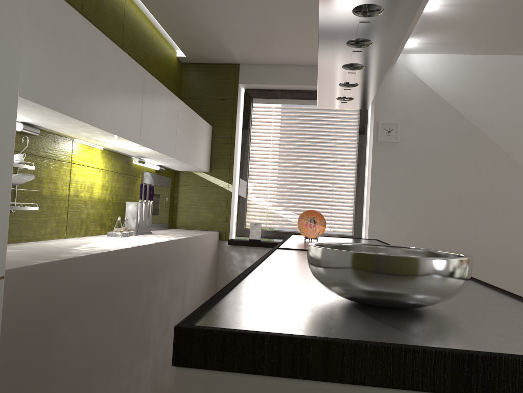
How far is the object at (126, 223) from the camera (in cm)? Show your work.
Edge pixels: (125, 216), (128, 231)
Real span ≈ 10.1 cm
Apparent span = √((128 - 125)² + (231 - 216)²) = 15 px
Focal length ≈ 450 px
Depth = focal length · real span / apparent span = 450 · 10.1 / 15 = 303.0 cm
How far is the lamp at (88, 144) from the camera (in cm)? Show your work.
Edge pixels: (73, 139), (103, 149)
Real span ≈ 18.4 cm
Apparent span = √((103 - 73)² + (149 - 139)²) = 32 px
Depth = focal length · real span / apparent span = 450 · 18.4 / 32 = 258.8 cm
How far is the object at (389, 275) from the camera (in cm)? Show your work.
Edge pixels: (307, 261), (470, 278)
Real span ≈ 32.6 cm
Apparent span = √((470 - 307)² + (278 - 261)²) = 164 px
Depth = focal length · real span / apparent span = 450 · 32.6 / 164 = 89.5 cm
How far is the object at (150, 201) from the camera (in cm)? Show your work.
Edge pixels: (151, 185), (149, 217)
Real span ≈ 22.8 cm
Apparent span = √((151 - 149)² + (217 - 185)²) = 32 px
Depth = focal length · real span / apparent span = 450 · 22.8 / 32 = 320.6 cm
